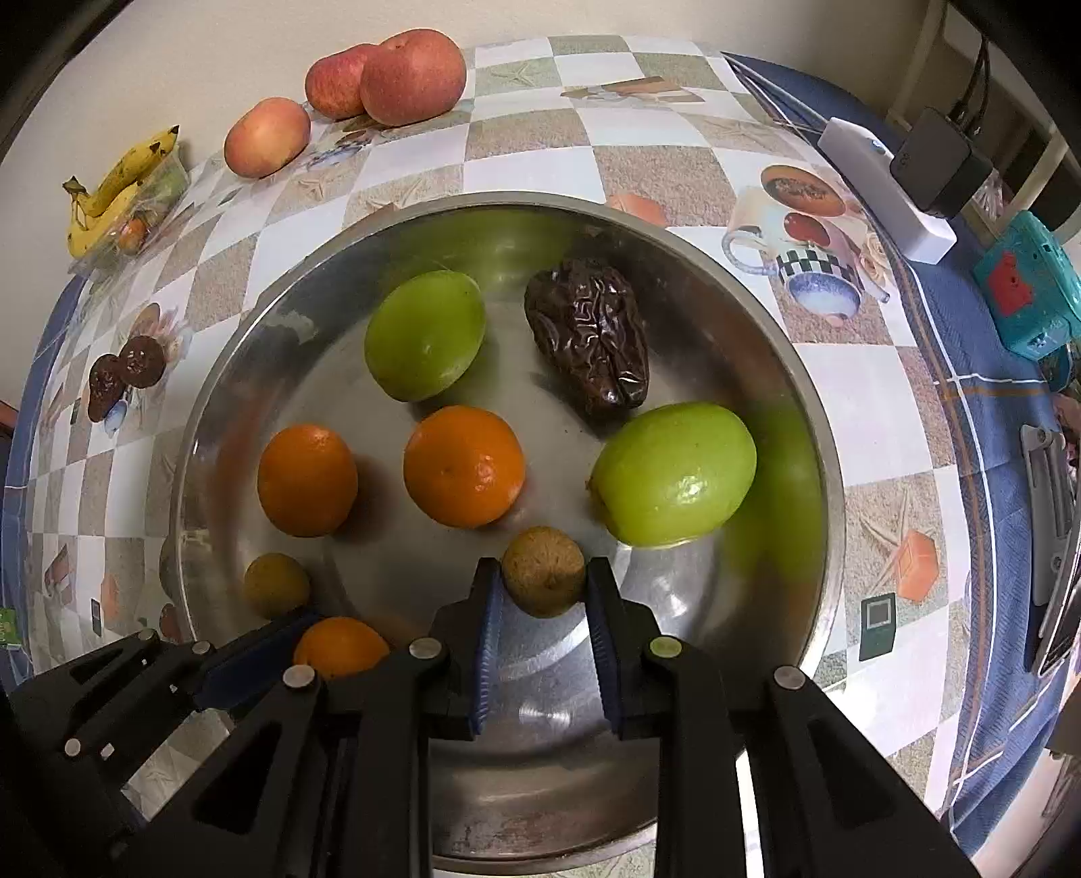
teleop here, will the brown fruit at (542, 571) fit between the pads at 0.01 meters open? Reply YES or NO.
NO

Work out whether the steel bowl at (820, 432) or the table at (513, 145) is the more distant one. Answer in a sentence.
Of the steel bowl at (820, 432) and the table at (513, 145), the camera is farther from the table.

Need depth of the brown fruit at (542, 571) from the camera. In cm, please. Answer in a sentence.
From the lens, the brown fruit at (542, 571) is about 11.0 centimeters away.

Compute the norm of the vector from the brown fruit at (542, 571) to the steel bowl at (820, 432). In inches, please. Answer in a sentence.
The Euclidean distance from the brown fruit at (542, 571) to the steel bowl at (820, 432) measures 3.6 inches.

